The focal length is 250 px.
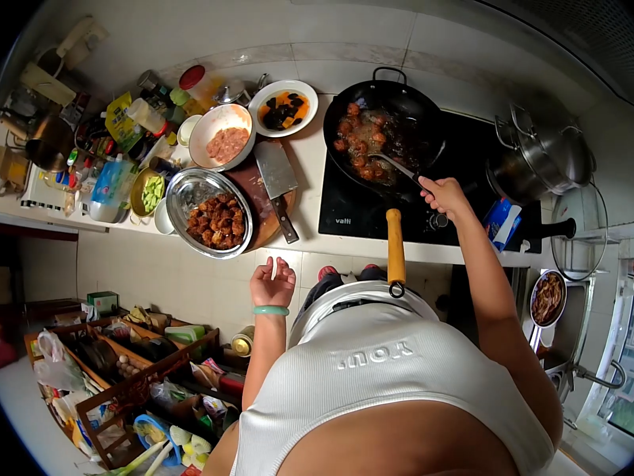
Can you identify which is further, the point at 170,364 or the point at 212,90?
the point at 170,364

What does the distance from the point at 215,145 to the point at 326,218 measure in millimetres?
398

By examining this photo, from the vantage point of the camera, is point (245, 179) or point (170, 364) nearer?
point (245, 179)

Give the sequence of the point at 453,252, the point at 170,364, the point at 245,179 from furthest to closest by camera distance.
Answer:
the point at 170,364 > the point at 245,179 > the point at 453,252

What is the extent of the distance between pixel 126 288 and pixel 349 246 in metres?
2.130

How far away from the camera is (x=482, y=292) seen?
1.151 feet

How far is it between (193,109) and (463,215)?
89.4 cm

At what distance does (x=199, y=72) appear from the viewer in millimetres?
520

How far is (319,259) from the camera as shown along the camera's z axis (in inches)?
58.10

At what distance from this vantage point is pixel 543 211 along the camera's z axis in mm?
598

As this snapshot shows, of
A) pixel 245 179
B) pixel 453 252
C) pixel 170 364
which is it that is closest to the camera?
pixel 453 252

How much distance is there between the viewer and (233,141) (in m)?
0.636

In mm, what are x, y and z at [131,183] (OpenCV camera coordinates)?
(-715, -203, 718)

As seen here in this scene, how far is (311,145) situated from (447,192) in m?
0.434

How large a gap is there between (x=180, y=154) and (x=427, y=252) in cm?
89.2

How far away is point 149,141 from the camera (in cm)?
72.5

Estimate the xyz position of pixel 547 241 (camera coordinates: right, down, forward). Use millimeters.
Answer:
(865, 17, 613)

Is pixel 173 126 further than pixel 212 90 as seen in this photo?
Yes

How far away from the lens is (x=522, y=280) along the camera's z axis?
2.138ft

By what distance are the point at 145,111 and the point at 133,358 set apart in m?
1.106

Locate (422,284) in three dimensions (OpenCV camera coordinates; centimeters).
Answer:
(66.5, 30.0, 142.5)

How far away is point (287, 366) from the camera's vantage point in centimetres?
26.3

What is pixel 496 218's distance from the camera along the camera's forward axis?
1.841 ft
